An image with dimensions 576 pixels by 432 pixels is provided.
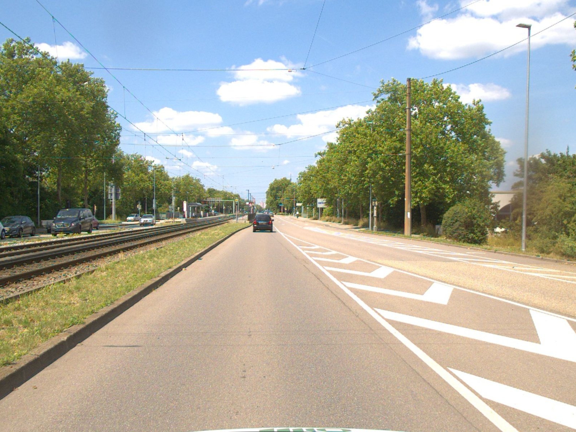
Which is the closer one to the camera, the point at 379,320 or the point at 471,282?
the point at 379,320

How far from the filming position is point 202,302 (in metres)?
10.2

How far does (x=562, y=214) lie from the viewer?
25.0m

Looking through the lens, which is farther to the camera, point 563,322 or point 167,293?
point 167,293

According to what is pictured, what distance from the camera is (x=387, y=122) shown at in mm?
55953

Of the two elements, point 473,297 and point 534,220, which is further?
point 534,220

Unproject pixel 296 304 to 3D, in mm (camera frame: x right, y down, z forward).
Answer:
(153, 1468, 10092)

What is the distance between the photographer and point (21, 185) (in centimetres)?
5272

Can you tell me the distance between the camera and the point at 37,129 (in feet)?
188

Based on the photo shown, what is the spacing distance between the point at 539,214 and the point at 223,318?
69.8 ft

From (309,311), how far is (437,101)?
49.0 meters

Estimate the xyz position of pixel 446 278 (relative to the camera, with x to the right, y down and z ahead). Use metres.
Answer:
(4.07, 1.53, 15.00)

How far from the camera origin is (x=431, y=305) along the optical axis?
10.4 meters

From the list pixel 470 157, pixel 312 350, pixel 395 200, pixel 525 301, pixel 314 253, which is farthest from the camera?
pixel 395 200

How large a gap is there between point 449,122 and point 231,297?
4653 cm

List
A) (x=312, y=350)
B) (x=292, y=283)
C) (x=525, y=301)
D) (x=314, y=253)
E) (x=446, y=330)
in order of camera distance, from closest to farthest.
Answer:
(x=312, y=350), (x=446, y=330), (x=525, y=301), (x=292, y=283), (x=314, y=253)

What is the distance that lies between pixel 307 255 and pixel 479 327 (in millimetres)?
14211

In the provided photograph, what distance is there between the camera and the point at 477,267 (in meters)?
19.1

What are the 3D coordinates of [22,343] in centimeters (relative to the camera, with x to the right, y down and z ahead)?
(-289, 132, 626)

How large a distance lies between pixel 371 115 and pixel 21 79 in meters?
34.3

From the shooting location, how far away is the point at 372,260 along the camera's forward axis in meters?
20.6

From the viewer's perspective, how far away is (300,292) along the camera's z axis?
11785mm

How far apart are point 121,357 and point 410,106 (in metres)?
51.3
